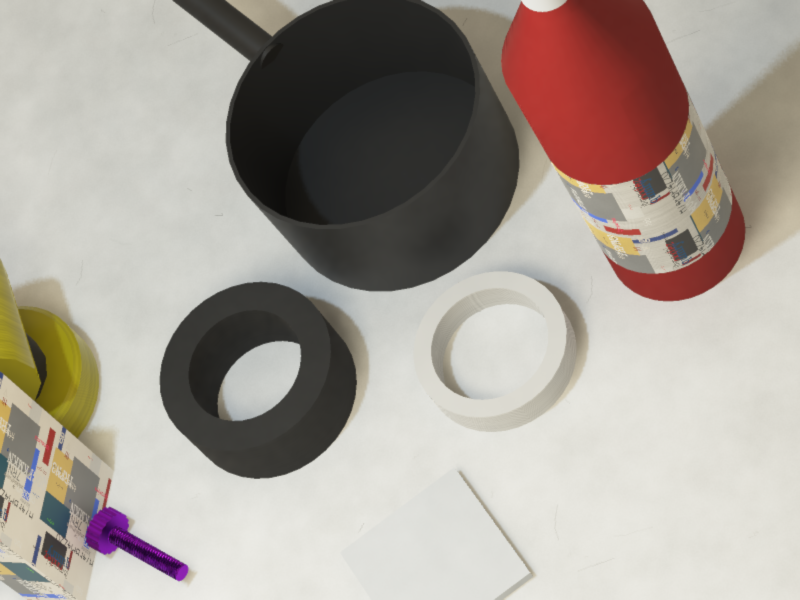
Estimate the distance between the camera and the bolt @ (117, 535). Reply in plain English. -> Its depth is about 1.58 meters.
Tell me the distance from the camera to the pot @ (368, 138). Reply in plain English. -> Depth: 1.67 meters.
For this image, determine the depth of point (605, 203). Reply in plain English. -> About 1.44 meters.
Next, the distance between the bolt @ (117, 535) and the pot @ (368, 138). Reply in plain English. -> I'd say 0.31 meters.
